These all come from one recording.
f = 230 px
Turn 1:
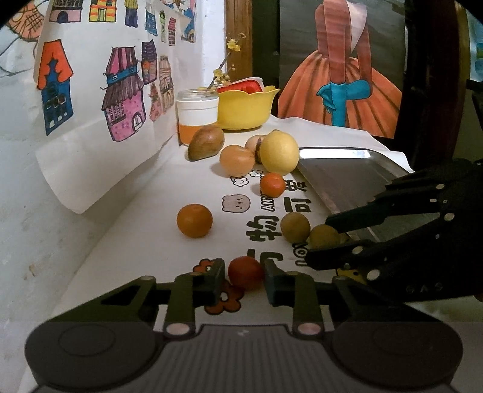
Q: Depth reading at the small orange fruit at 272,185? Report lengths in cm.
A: about 25.5 cm
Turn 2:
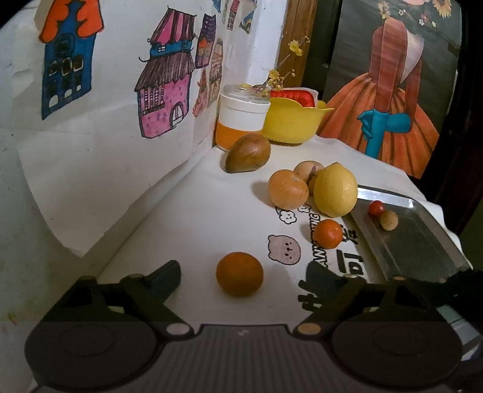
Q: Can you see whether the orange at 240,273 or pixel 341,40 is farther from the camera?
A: pixel 341,40
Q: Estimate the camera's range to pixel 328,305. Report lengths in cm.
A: about 7.0 cm
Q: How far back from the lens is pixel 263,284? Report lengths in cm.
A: about 16.7 cm
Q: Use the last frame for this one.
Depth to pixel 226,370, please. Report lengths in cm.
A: about 4.1 cm
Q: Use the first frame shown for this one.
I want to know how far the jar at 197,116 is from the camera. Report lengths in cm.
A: about 38.2 cm
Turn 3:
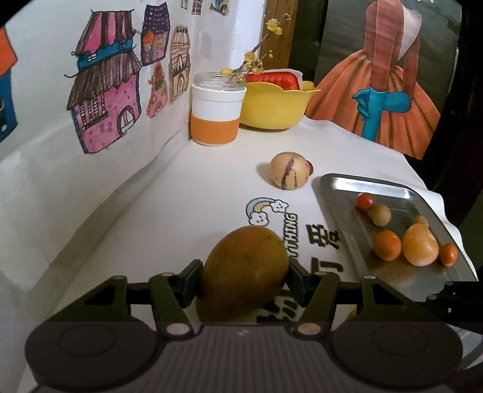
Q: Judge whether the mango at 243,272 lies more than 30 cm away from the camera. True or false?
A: false
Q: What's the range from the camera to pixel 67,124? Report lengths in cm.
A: about 10.7 cm
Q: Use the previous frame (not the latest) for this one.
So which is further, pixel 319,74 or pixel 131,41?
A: pixel 319,74
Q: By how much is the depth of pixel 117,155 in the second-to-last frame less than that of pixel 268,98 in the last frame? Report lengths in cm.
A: 21.2 cm
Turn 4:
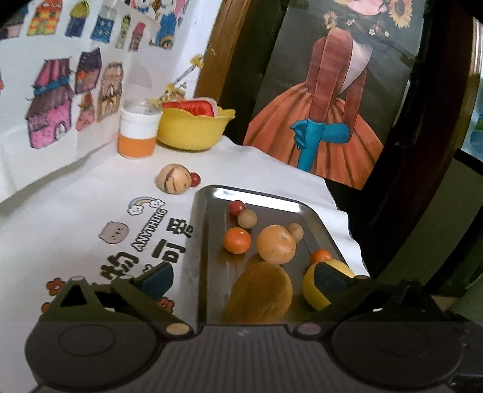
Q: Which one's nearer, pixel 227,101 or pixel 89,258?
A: pixel 89,258
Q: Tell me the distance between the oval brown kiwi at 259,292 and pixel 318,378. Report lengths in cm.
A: about 13.2 cm
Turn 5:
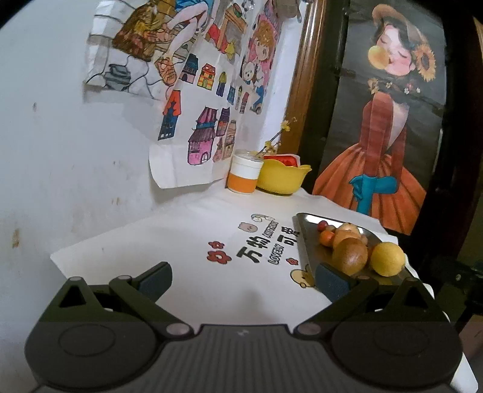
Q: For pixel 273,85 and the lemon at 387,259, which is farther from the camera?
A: pixel 273,85
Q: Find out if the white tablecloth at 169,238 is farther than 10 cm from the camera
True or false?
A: true
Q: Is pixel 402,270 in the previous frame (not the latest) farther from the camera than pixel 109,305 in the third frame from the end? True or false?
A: true
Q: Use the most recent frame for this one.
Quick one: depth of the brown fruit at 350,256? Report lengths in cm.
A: about 27.6 cm
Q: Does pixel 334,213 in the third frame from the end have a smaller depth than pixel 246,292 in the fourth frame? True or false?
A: false
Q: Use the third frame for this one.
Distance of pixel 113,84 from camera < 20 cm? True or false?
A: true
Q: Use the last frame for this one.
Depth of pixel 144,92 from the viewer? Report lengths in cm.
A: about 23.9 cm
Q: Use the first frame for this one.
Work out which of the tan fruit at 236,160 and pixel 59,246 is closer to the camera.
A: pixel 59,246
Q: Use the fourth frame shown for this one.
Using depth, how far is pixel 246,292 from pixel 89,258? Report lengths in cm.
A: about 16.2 cm
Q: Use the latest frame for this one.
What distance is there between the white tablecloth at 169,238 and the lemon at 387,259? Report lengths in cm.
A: about 32.5 cm
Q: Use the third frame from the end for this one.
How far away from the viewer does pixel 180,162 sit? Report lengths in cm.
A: about 29.0 cm
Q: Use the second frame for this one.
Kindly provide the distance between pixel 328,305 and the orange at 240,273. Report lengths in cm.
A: about 8.1 cm
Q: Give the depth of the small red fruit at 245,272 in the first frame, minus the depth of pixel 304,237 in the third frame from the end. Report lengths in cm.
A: -6.6 cm
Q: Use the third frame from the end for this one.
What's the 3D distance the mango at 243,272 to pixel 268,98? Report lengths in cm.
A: about 31.6 cm
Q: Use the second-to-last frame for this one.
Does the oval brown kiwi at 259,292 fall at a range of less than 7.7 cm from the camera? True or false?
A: false
